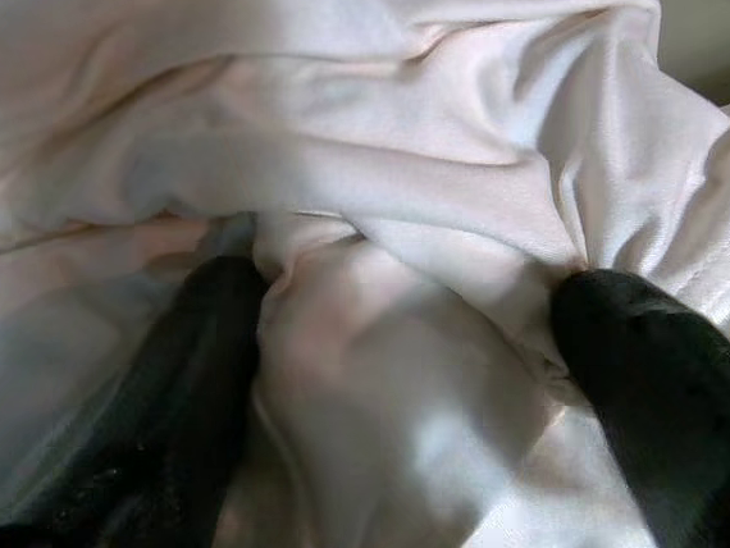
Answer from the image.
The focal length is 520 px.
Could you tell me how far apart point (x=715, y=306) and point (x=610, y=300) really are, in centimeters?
3.3 cm
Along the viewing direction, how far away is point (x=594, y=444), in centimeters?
9.4 cm
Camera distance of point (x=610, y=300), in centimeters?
8.3 cm
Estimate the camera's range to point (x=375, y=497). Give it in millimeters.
77 mm
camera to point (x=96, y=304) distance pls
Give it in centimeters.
9.2 cm
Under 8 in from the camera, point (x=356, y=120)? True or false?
true
